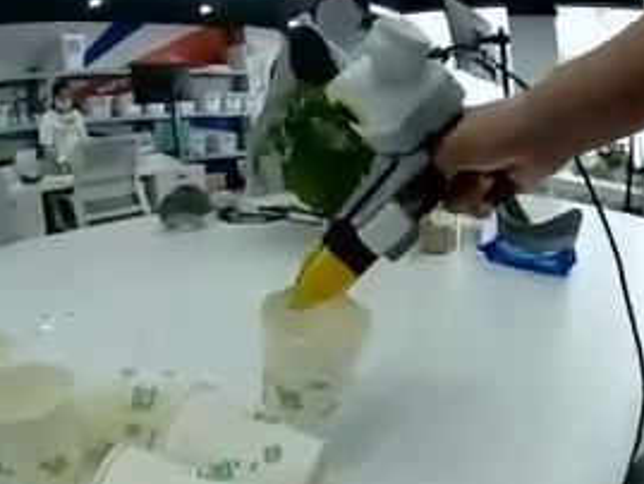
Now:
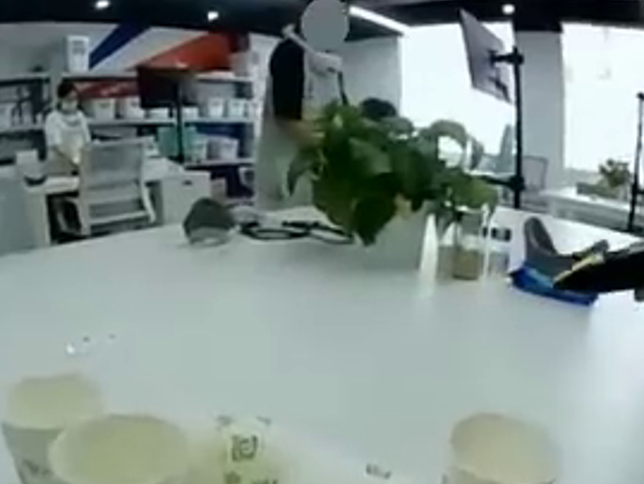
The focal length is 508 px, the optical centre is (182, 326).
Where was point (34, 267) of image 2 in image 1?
[11, 257]
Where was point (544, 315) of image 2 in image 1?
[517, 286]
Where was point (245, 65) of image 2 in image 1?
[241, 59]
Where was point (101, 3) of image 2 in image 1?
[93, 2]
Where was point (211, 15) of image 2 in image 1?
[204, 9]
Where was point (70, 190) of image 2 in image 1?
[65, 187]
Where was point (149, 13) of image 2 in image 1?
[142, 9]
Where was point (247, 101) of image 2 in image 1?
[244, 95]
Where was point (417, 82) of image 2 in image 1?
hidden
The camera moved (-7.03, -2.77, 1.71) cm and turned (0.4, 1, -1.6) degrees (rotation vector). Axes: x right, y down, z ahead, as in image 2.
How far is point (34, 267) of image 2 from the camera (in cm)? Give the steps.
Same point in image 1: (11, 257)
Lens distortion: too large to triangulate
Depth by eye ≈ 101.4 cm
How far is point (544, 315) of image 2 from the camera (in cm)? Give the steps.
Same point in image 1: (517, 286)
Lens distortion: too large to triangulate
Depth by eye ≈ 62.7 cm
